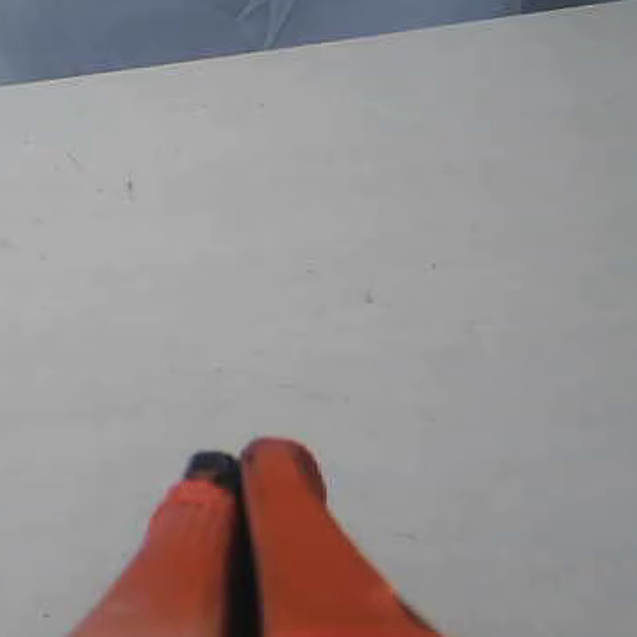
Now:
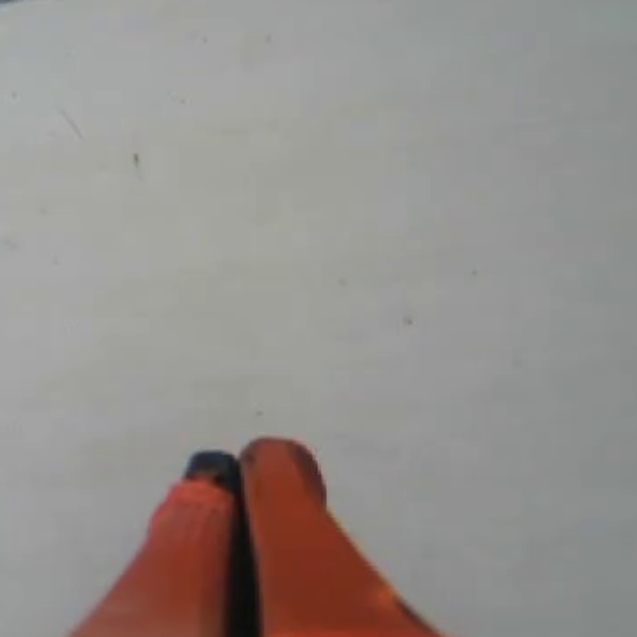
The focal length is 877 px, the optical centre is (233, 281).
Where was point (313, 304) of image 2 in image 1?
[280, 288]
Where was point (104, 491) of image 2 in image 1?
[59, 429]
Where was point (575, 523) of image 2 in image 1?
[521, 456]
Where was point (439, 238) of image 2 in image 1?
[403, 242]
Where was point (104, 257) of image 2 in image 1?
[88, 254]
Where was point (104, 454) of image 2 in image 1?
[64, 399]
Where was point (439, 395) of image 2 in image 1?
[395, 356]
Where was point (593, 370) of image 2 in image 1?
[543, 338]
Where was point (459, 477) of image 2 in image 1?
[409, 419]
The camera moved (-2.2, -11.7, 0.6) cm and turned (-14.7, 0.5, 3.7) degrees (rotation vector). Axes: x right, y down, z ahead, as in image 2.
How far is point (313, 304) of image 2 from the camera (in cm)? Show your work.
In image 1: (280, 288)
Lens distortion: small
Corrected for the turn = (280, 288) rotated by (14.7, -0.5, -3.7) degrees = (267, 56)
Shift in y = 56 - 304 = -248 px
Pixels from centre = 56 - 281 = -225 px
Depth = (focal length * move down - pixels from centre * move ahead) / shift = (877 * (-11.7) - (-225) * 0.6) / (-248) = (-10260.9 - (-135)) / (-248) = -10125.9 / (-248) = 40.8 cm
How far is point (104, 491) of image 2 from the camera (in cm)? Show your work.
In image 1: (59, 429)
Lens distortion: small
Corrected for the turn = (59, 429) rotated by (14.7, -0.5, -3.7) degrees = (56, 214)
Shift in y = 214 - 491 = -277 px
Pixels from centre = 214 - 281 = -67 px
Depth = (focal length * move down - pixels from centre * move ahead) / shift = (877 * (-11.7) - (-67) * 0.6) / (-277) = (-10260.9 - (-40.2)) / (-277) = -10220.7 / (-277) = 36.9 cm
